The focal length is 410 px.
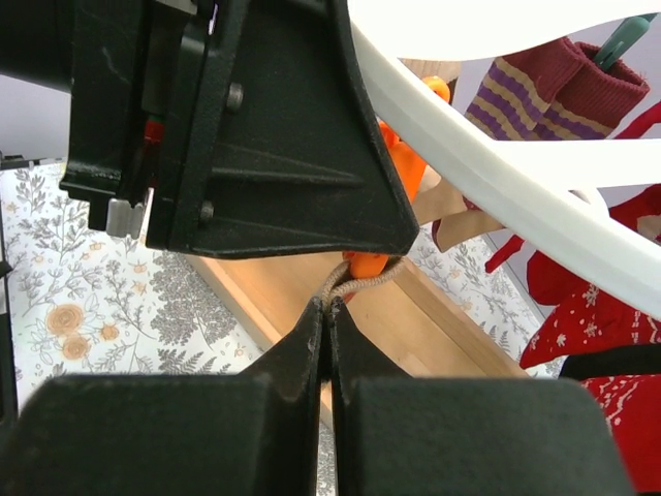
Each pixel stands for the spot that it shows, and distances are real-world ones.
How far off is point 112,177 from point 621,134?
14.91 inches

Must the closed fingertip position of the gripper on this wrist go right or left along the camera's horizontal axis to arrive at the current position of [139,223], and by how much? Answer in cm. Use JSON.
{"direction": "left", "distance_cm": 4.1}

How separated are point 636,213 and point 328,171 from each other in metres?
0.348

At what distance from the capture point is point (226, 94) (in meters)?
0.082

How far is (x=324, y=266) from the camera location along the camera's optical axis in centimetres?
60.9

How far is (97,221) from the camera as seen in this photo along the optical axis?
8.4cm

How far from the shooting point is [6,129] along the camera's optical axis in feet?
1.950

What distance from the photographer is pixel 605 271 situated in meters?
0.097

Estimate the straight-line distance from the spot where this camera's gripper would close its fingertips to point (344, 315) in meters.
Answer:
0.026

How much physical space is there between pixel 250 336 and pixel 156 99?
0.476 metres

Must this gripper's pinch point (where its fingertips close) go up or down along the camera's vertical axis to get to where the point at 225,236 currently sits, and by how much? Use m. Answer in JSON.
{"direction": "up", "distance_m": 0.024}

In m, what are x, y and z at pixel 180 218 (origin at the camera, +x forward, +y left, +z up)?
(0.091, 0.034, 0.008)

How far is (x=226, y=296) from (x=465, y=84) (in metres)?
0.548

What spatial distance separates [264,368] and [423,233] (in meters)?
0.641

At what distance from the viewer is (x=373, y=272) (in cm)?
15.1

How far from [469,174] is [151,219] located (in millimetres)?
78

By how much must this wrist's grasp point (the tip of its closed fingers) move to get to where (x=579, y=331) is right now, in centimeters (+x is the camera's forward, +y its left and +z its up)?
(18.0, -20.5, -4.5)

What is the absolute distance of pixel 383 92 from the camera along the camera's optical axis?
0.103 metres

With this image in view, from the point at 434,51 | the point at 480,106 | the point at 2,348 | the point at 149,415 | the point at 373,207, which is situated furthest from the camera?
the point at 2,348

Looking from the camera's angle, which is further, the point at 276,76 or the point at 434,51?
the point at 434,51

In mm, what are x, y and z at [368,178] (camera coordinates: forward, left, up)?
(119, -11, 22)

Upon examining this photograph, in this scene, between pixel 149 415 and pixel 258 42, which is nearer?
pixel 149 415

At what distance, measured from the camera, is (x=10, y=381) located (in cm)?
44.7

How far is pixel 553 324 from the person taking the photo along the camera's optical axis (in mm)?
366

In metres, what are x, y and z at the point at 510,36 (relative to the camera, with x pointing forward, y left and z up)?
(0.159, -0.071, 0.086)

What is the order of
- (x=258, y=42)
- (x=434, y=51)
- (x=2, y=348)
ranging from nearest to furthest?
(x=258, y=42) → (x=434, y=51) → (x=2, y=348)

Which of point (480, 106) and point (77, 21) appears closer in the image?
point (77, 21)
